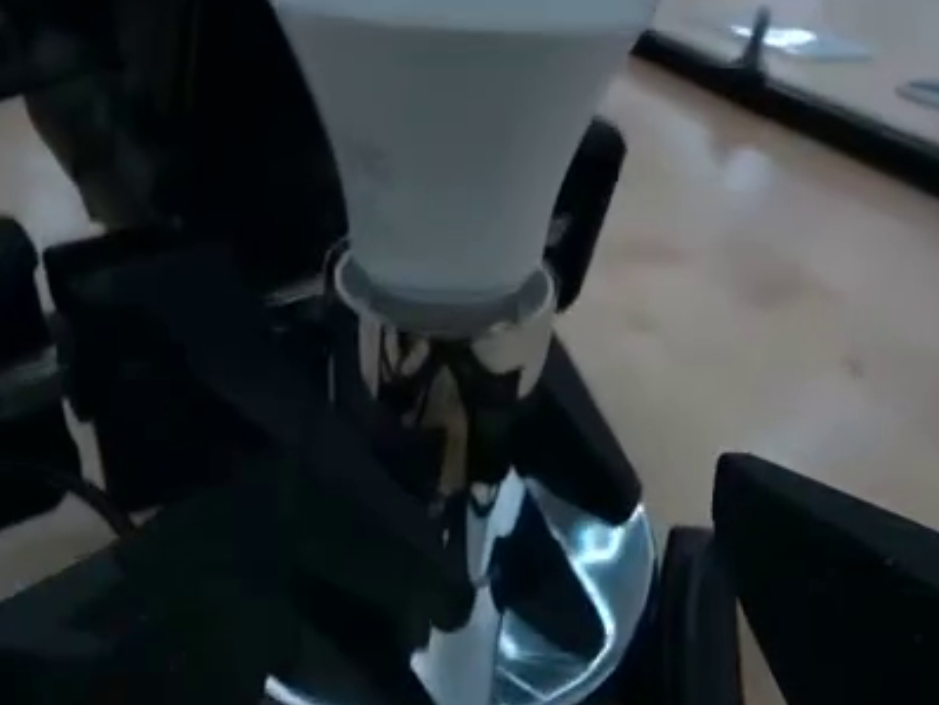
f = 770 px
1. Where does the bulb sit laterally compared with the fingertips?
0.2 in left
